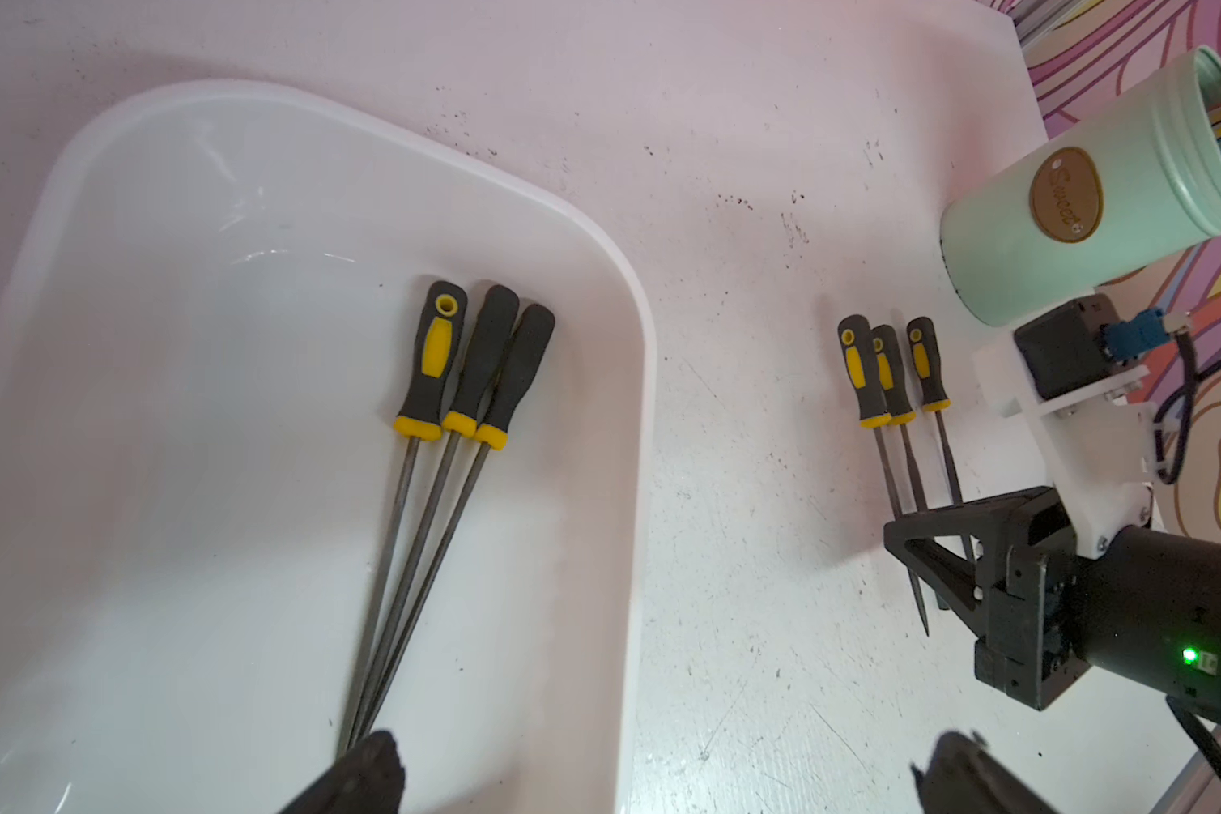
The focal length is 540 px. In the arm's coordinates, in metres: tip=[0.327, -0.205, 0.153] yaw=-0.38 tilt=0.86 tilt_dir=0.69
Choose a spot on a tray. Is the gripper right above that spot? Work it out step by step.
Tray: at (126, 611)
Where the gripper would land: (487, 680)
Error right in the image ≈ -0.112 m
Error up in the image ≈ 0.026 m
Image right, in the arm's axes = (cos(yaw), sin(yaw)) = (cos(-0.38), sin(-0.38)) = (0.929, -0.371)
Image up, in the arm's axes = (-sin(yaw), cos(yaw)) = (0.371, 0.929)
Move = error right · image right + error up · image up = -0.112 · (0.929, -0.371) + 0.026 · (0.371, 0.929) = (-0.094, 0.066) m
Target = tip + move = (0.327, -0.205) + (-0.094, 0.066) = (0.233, -0.139) m
Distance to move = √((-0.094)² + 0.066²) = 0.115 m
Lined up (within 0.02 m)? 0.115 ≥ 0.02, so no
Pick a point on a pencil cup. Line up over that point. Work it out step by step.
Pencil cup: at (1125, 192)
Where the gripper would land: (487, 680)
Error right in the image ≈ 0.338 m
Error up in the image ≈ 0.256 m
Image right, in the arm's axes = (cos(yaw), sin(yaw)) = (cos(-0.38), sin(-0.38)) = (0.929, -0.371)
Image up, in the arm's axes = (-sin(yaw), cos(yaw)) = (0.371, 0.929)
Move = error right · image right + error up · image up = 0.338 · (0.929, -0.371) + 0.256 · (0.371, 0.929) = (0.409, 0.112) m
Target = tip + move = (0.327, -0.205) + (0.409, 0.112) = (0.736, -0.093) m
Distance to move = √(0.409² + 0.112²) = 0.424 m
Already lined up (within 0.02 m)? 0.424 ≥ 0.02, so no
